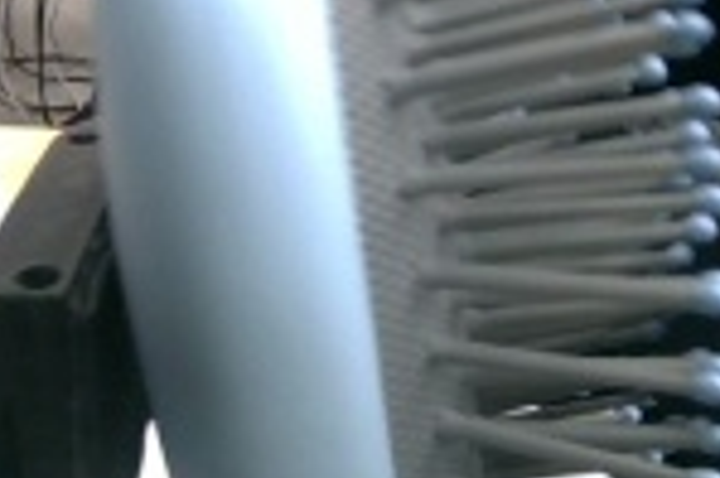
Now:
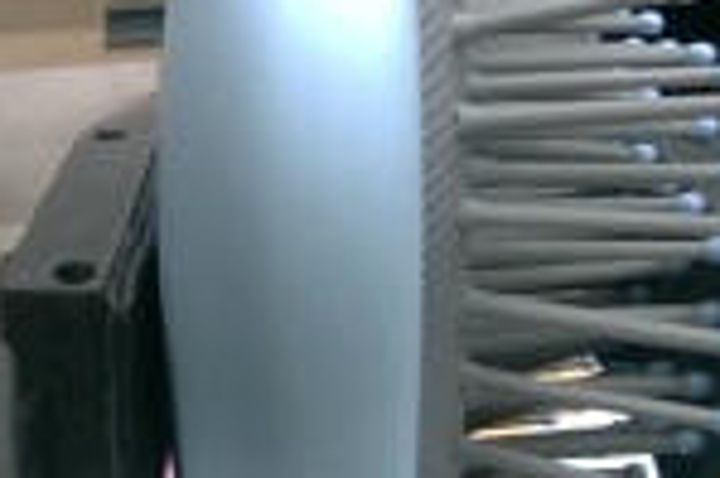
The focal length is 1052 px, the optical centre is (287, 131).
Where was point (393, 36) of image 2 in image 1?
moved
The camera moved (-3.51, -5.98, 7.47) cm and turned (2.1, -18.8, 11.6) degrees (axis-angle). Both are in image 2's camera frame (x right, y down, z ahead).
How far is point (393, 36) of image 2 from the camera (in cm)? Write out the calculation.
In image 1: it moved, so can't triangulate
Depth ≈ 7.1 cm
